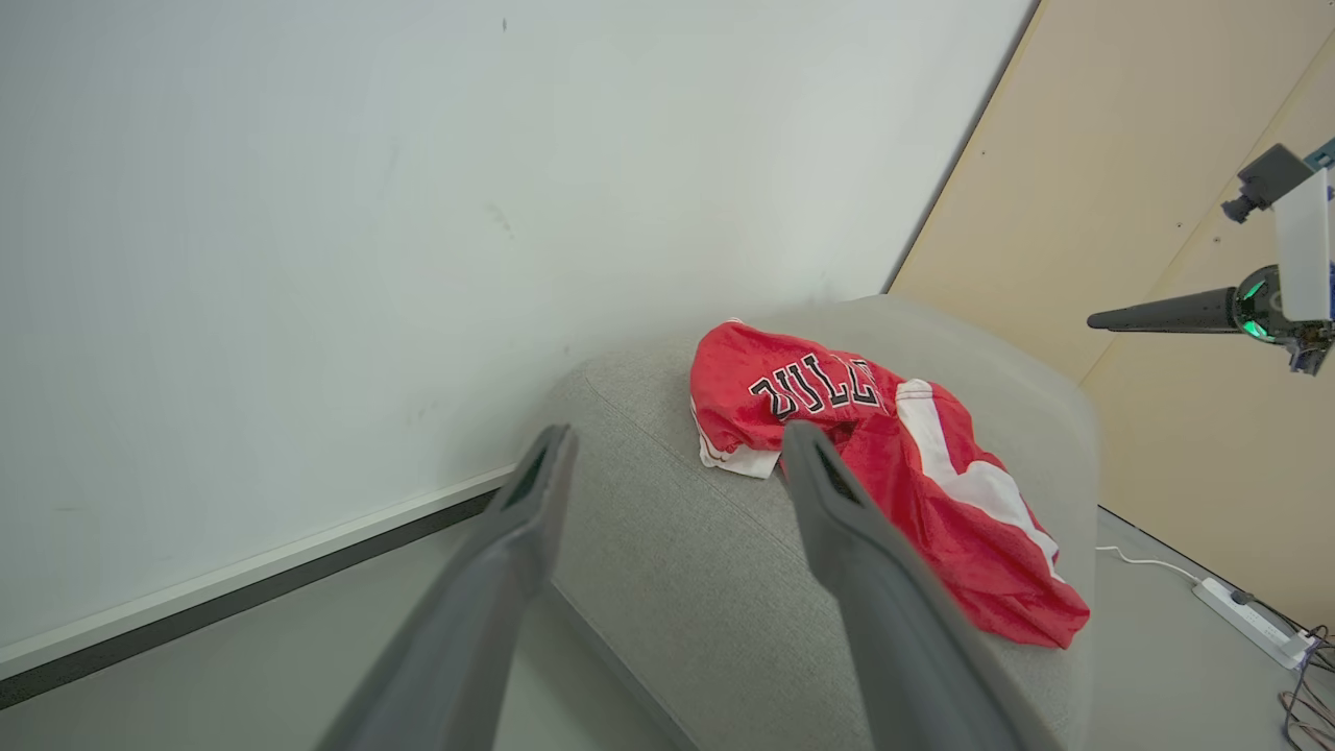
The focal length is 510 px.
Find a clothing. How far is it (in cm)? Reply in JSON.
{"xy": [887, 459], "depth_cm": 40.8}
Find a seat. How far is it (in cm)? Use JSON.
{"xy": [668, 523], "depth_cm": 45.1}
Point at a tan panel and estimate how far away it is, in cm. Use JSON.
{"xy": [1147, 158], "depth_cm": 117.9}
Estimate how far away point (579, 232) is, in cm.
61.4
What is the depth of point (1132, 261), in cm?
124.2
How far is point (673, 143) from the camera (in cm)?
64.4
